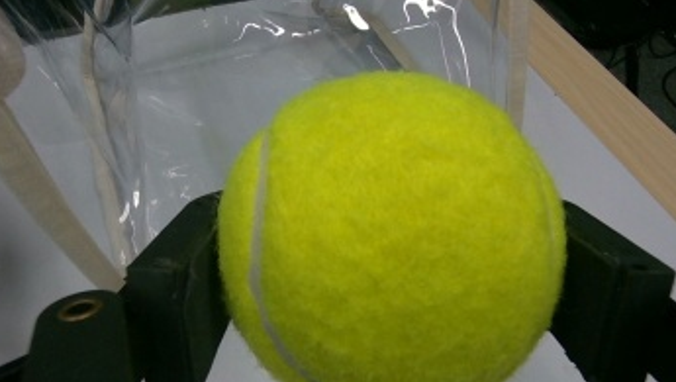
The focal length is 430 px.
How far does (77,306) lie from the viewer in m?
0.07

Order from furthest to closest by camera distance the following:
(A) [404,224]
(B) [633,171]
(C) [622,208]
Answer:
(B) [633,171], (C) [622,208], (A) [404,224]

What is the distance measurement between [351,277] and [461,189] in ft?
0.07

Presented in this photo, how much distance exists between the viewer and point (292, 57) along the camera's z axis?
0.36m

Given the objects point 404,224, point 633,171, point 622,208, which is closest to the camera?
point 404,224

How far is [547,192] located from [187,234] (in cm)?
6.5

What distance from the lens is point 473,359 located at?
0.06 m

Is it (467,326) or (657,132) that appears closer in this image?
(467,326)

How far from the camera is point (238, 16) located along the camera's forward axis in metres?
0.38

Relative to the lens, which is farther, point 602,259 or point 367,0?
point 367,0

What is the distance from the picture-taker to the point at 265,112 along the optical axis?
32.5cm

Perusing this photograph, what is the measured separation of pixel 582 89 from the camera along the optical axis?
0.39 meters

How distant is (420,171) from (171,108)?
0.970ft

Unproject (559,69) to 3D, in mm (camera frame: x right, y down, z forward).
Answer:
(213, -117, 405)

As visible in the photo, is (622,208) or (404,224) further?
(622,208)

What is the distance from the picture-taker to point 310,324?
6.4cm

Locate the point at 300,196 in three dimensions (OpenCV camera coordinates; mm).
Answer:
(-6, 1, 65)

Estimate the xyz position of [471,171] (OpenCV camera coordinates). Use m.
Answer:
(0.021, -0.003, 0.066)

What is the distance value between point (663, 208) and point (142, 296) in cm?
35.8

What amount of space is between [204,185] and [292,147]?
9.17 inches

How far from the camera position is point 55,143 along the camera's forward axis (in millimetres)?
294

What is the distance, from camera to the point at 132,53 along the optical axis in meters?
0.34

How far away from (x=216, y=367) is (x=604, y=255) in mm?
209
